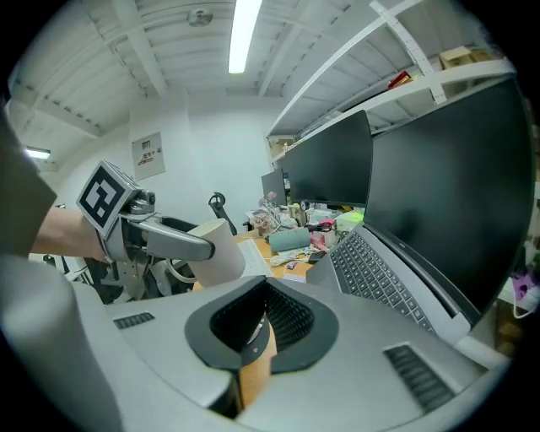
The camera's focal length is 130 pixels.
Q1. From the camera's point of view, which is nearer: the spot at (225, 150) or the spot at (294, 246)?
A1. spot at (294, 246)

Q2. I want to know how far the spot at (272, 174) is from the camera. (Unit: cm) Digits only.
A2. 133

Q3. Can you tell how far the spot at (219, 120) is from the camera in cm? Digits only.
A3. 159

Q4. What is the direct line distance between the spot at (344, 147) and the spot at (156, 159) in cm? Digits only.
A4. 201

Q5. Judge whether the spot at (168, 136) lies more than 74 centimeters away from the camera. Answer yes or no.
A5. yes

